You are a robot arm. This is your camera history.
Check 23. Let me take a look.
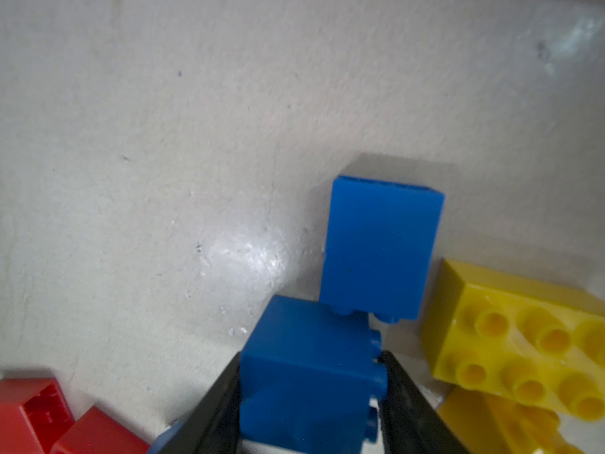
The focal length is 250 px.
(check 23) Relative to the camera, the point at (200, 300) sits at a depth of 11 centimeters.
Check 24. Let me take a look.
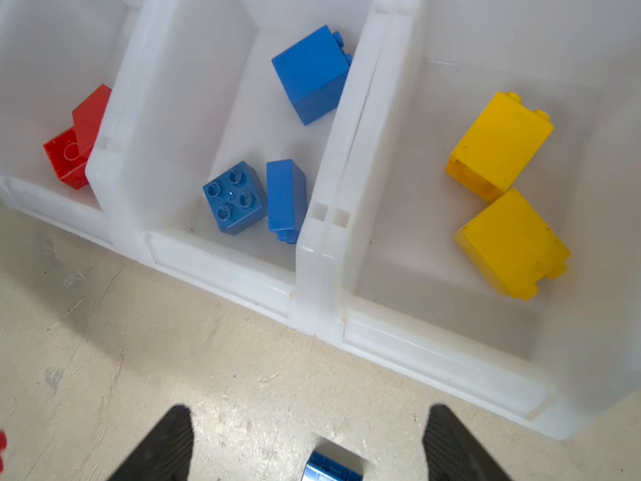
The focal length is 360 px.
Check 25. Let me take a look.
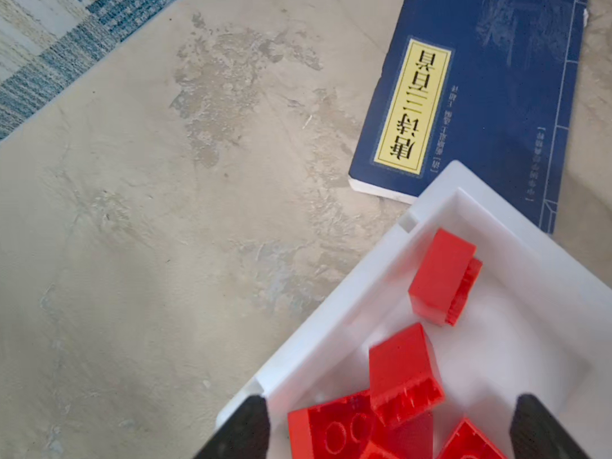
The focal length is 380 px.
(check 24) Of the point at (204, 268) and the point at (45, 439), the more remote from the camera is the point at (45, 439).
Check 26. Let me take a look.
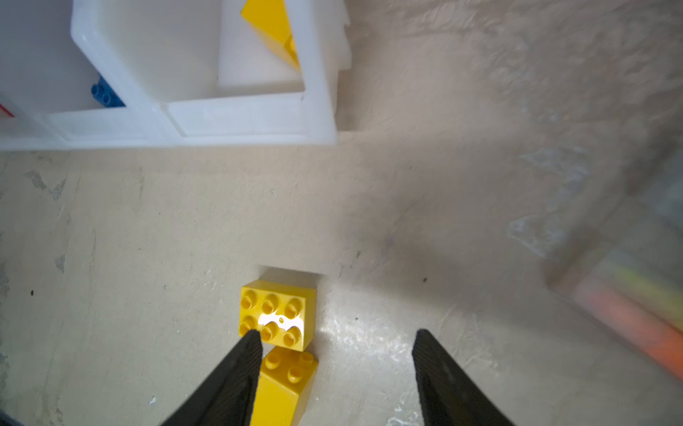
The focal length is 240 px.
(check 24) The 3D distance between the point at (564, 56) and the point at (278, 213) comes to 17 centimeters.
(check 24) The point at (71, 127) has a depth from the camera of 26 centimeters.
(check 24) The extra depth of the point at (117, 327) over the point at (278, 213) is 5 centimeters.
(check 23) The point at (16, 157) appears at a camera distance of 11 centimeters.
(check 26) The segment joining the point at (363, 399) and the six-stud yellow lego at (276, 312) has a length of 8 centimeters.
